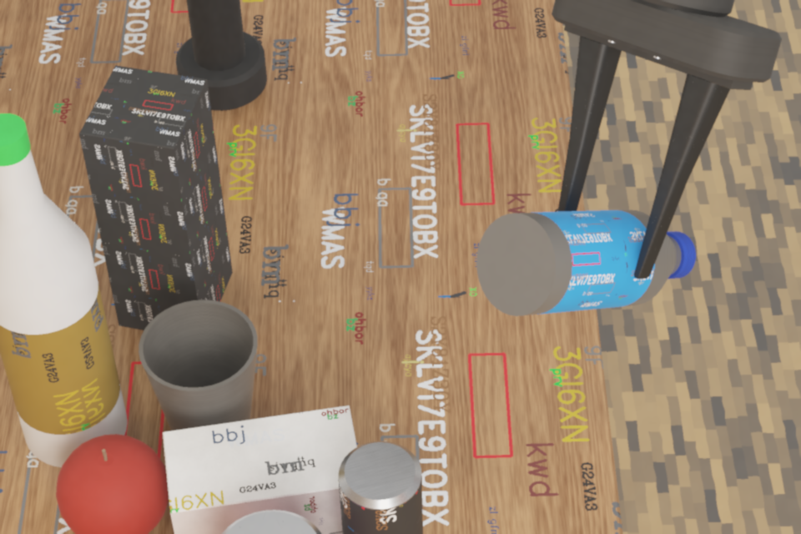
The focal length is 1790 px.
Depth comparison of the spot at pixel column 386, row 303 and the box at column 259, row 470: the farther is the spot at pixel column 386, row 303.
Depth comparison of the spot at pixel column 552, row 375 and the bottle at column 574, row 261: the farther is the spot at pixel column 552, row 375.
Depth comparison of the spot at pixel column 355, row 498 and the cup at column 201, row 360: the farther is the cup at column 201, row 360.
